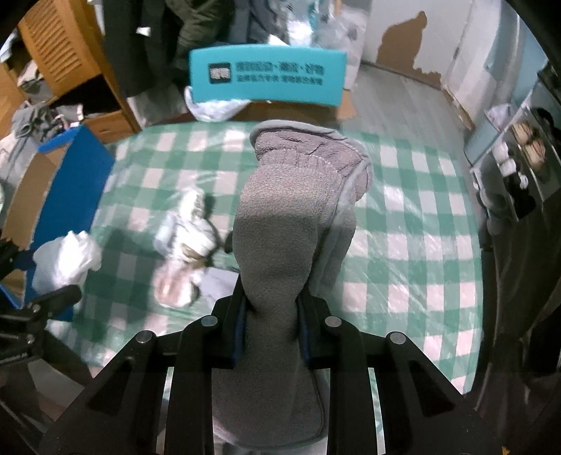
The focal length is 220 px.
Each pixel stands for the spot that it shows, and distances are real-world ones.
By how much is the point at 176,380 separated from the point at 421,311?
280 millimetres

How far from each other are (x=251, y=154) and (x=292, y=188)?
0.714 ft

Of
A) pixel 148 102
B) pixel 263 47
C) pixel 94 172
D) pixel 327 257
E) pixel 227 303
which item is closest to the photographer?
pixel 227 303

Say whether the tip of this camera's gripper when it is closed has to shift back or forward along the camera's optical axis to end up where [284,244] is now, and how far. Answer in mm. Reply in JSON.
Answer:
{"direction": "back", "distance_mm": 30}

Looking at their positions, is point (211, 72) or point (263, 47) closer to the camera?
point (263, 47)

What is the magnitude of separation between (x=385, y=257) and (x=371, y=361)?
0.214m

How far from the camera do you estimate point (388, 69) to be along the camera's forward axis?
107.0 cm

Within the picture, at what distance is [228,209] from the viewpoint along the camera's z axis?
28.0 cm

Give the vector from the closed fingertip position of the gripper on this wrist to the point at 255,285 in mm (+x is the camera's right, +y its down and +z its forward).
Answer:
(-9, -9, -30)

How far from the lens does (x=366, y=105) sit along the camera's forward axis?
888 millimetres

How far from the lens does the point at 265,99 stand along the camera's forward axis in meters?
0.429

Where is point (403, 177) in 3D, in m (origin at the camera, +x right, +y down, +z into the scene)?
(0.199, -0.074, 0.278)

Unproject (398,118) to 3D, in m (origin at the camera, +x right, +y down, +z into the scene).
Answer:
(0.638, -0.543, 0.851)

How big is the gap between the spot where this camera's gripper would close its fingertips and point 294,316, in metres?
0.034

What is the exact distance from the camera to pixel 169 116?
709 mm

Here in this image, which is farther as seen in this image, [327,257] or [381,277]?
[381,277]

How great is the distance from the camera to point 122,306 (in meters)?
0.221

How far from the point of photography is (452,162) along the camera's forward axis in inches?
10.60

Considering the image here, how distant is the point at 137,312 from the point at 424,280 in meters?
0.374

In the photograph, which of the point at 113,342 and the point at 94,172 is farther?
the point at 94,172

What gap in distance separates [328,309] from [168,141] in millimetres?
347

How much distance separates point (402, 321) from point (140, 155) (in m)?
0.457

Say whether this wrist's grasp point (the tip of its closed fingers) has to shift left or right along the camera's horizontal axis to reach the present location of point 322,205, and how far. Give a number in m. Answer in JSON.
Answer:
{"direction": "right", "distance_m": 0.025}

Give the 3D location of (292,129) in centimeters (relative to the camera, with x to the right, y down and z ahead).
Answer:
(1.2, -5.8, 12.0)

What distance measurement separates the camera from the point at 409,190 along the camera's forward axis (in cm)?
27.1

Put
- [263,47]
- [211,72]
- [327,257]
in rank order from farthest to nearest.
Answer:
[211,72] → [263,47] → [327,257]

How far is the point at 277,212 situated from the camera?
10.3 cm
